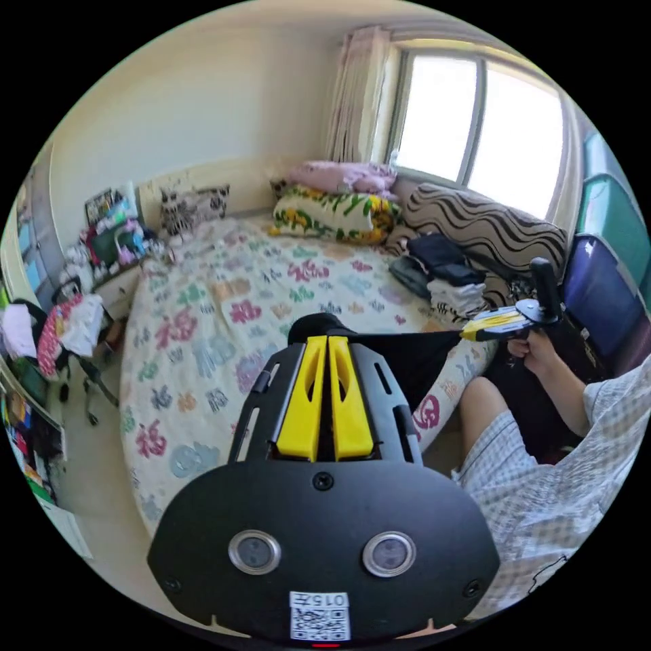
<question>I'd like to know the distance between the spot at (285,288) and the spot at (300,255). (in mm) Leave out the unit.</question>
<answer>360</answer>
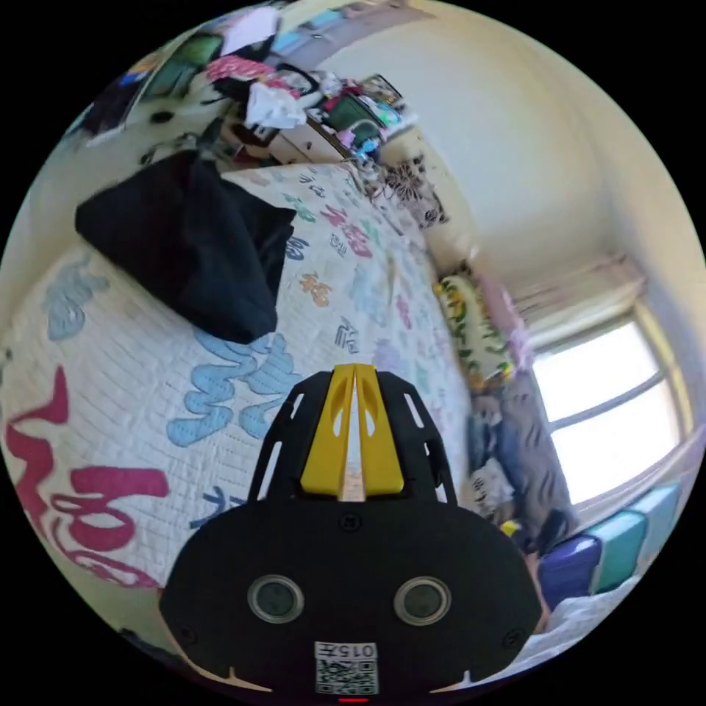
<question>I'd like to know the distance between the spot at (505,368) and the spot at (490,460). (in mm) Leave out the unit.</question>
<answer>680</answer>
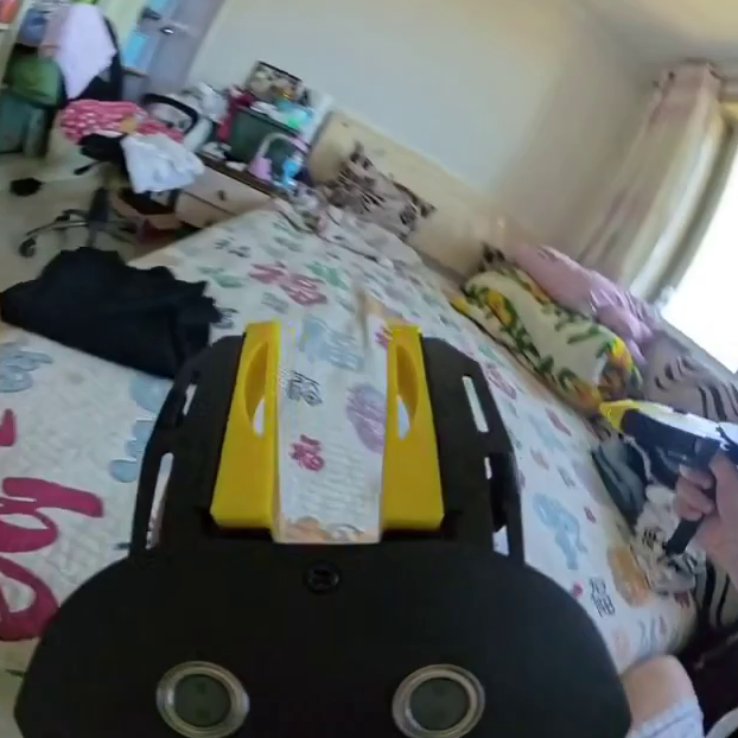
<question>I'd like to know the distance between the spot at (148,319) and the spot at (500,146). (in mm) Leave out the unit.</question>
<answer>2414</answer>
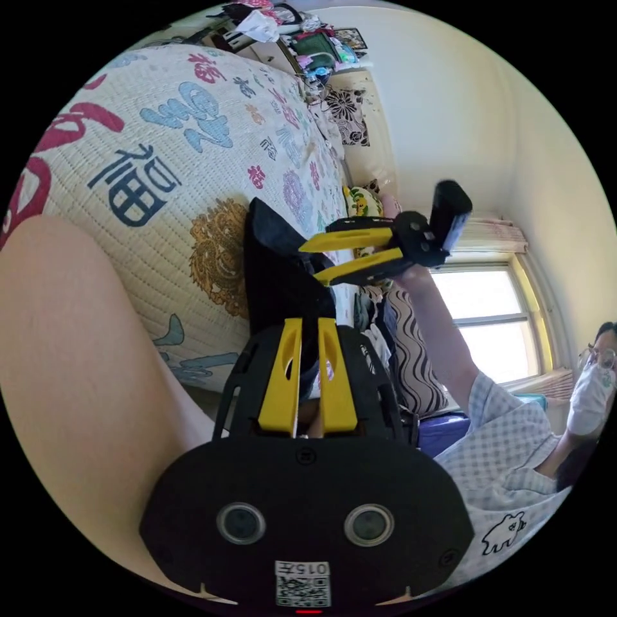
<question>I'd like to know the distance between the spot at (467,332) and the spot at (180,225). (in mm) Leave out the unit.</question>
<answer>2266</answer>
